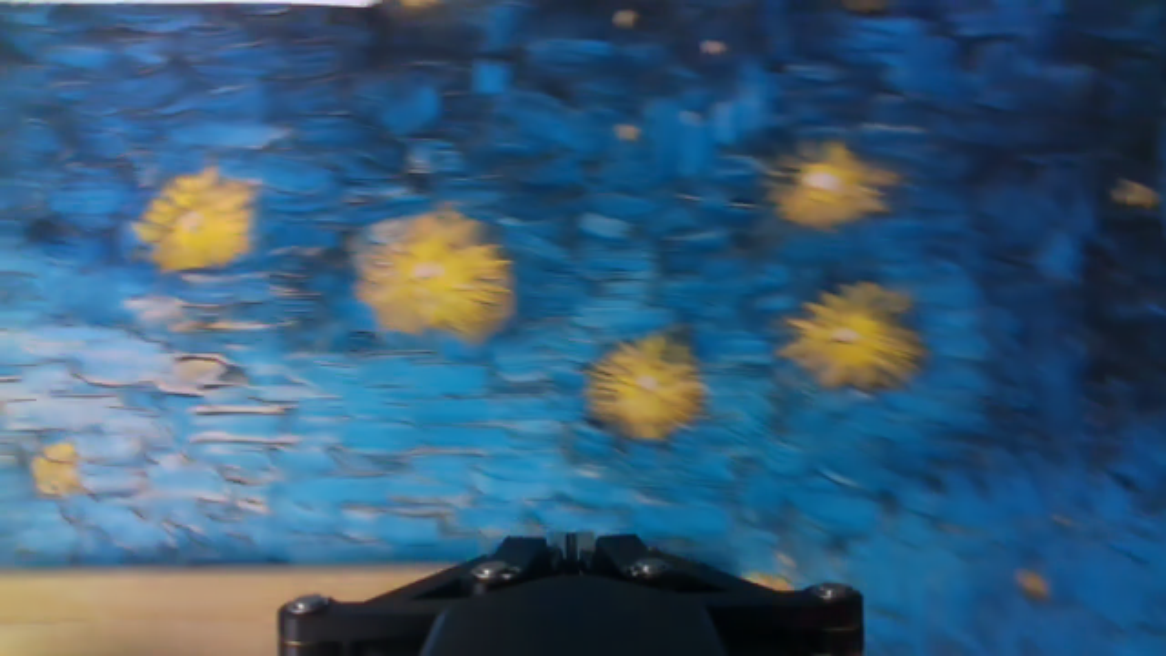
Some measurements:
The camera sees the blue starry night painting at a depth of 14.5 inches.
